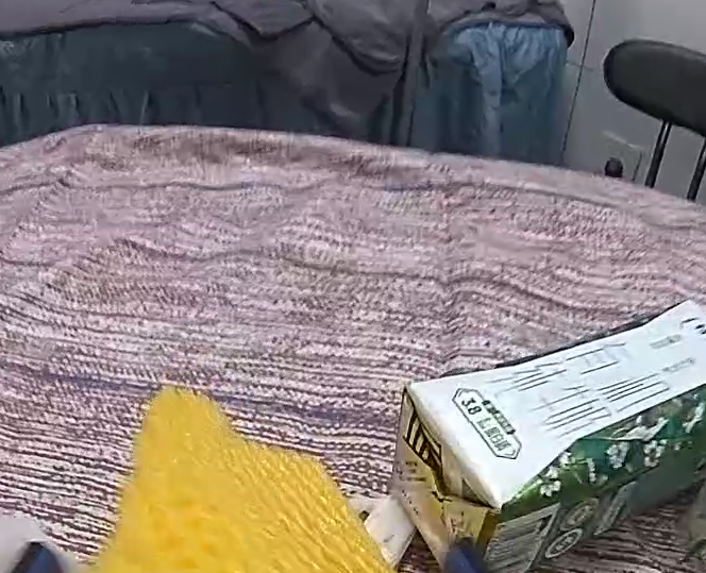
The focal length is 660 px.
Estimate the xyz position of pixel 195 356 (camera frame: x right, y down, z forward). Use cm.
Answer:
(-6.2, 2.7, 25.0)

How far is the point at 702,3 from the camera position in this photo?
0.97 metres

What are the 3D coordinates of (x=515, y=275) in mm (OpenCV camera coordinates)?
(74, -6, 291)

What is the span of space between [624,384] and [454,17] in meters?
0.65

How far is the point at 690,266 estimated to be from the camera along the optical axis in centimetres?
30.4

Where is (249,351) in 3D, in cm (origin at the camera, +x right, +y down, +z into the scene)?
(-4.0, 2.5, 25.2)

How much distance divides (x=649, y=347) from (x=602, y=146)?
1.15 metres

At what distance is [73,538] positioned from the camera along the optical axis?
0.588ft

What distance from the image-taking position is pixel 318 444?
0.22m

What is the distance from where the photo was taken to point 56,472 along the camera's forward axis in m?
0.20

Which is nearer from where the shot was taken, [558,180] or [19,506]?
[19,506]

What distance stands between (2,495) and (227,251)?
153 mm

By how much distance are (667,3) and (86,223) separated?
110.7cm

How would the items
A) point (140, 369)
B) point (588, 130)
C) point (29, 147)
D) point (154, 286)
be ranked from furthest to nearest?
point (588, 130), point (29, 147), point (154, 286), point (140, 369)

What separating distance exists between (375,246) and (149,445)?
19.1 cm

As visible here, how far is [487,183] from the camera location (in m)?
0.35

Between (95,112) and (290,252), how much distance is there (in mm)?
717

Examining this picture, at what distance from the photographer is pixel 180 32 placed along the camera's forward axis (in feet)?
2.35

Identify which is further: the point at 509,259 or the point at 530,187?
the point at 530,187

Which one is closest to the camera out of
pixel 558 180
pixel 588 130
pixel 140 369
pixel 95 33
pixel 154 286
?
pixel 140 369

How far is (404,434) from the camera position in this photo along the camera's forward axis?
0.575 ft

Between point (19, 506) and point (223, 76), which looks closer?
point (19, 506)

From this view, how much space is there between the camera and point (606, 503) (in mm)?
158
